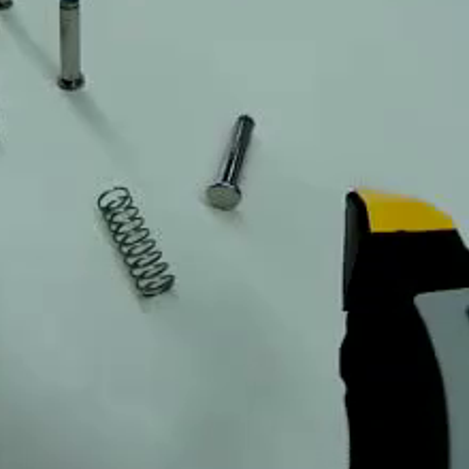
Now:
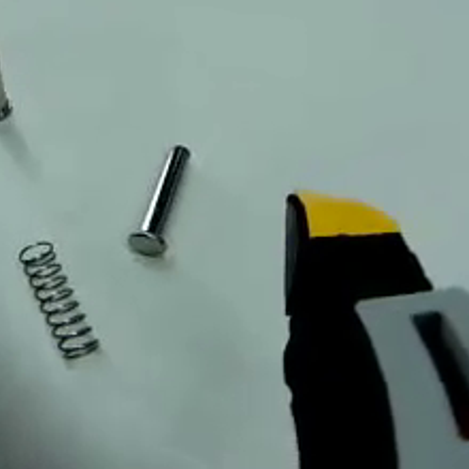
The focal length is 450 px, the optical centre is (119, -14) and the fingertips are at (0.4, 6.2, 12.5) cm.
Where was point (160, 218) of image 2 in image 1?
[233, 174]
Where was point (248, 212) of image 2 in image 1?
[306, 178]
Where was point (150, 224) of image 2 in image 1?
[224, 178]
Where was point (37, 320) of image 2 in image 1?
[115, 260]
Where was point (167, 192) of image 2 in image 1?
[237, 153]
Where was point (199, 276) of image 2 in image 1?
[265, 228]
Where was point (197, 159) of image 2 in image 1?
[259, 129]
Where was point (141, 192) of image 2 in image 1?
[213, 152]
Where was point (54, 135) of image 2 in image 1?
[125, 104]
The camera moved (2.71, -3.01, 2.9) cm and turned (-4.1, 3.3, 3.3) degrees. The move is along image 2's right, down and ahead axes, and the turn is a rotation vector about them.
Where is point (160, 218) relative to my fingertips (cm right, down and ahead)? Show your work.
In image 1: (233, 174)
Lens distortion: too large to triangulate
Depth ~ 17.6 cm
Right of the camera ~ 1.8 cm
Down from the camera ~ 10.0 cm
From the fingertips = (right, down, depth) - fingertips = (1.8, 10.0, 17.6) - (0.4, 6.2, 12.5) = (1.4, 3.8, 5.1) cm
Between the fingers? no
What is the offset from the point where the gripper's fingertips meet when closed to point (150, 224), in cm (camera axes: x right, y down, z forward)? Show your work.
In image 1: (224, 178)
Lens distortion: too large to triangulate
Depth ~ 17.2 cm
Right of the camera ~ 1.3 cm
Down from the camera ~ 10.1 cm
From the fingertips = (right, down, depth) - fingertips = (1.3, 10.1, 17.2) - (0.4, 6.2, 12.5) = (0.9, 3.9, 4.7) cm
Between the fingers? no
